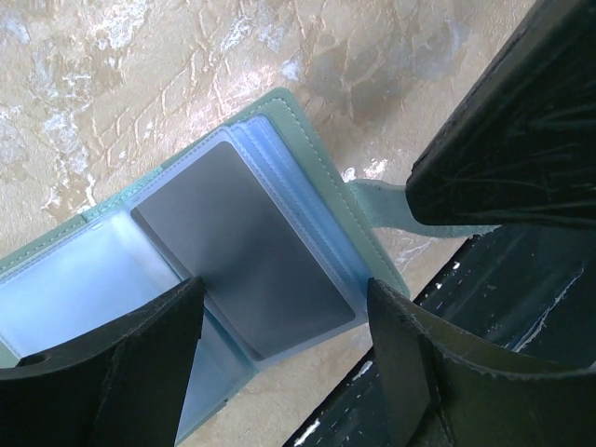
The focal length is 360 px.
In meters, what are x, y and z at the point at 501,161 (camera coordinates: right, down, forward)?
(0.041, -0.013, 0.074)

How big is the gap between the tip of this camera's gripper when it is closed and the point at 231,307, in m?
0.02

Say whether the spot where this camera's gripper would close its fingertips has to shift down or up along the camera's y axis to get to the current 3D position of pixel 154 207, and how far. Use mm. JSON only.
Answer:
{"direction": "up", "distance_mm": 32}

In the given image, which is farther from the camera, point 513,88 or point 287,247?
point 287,247

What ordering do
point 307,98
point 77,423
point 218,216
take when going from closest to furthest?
point 77,423
point 218,216
point 307,98

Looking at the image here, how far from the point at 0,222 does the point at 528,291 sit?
0.25m

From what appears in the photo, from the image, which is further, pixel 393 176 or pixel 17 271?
pixel 393 176

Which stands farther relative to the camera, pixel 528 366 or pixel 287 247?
pixel 287 247

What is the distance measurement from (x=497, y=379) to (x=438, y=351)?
0.97 inches

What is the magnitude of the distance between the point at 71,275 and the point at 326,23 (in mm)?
150

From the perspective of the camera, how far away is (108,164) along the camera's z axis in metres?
0.15

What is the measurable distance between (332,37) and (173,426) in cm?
16.4

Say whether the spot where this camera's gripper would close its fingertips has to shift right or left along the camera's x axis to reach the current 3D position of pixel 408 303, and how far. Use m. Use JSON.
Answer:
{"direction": "right", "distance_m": 0.041}

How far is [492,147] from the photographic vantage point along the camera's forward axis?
0.241 ft

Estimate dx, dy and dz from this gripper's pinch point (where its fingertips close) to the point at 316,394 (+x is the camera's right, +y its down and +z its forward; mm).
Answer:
(14, 61, 37)

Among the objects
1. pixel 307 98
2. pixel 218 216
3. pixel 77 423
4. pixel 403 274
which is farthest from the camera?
pixel 403 274

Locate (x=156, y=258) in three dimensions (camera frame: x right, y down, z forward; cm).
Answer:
(-6.0, 1.3, 14.8)

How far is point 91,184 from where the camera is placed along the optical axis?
149 millimetres

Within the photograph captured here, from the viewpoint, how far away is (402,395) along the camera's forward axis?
99mm

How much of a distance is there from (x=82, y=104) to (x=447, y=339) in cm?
15.5

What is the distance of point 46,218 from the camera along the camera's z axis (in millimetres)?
147

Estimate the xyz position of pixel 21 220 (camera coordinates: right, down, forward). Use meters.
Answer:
(-0.114, -0.003, 0.145)

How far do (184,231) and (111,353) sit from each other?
0.07 metres

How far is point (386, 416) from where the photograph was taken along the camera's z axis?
19.2 centimetres

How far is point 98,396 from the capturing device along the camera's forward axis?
2.78 inches

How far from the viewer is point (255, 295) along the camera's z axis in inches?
5.75

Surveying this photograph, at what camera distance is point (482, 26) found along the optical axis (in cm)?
17.5
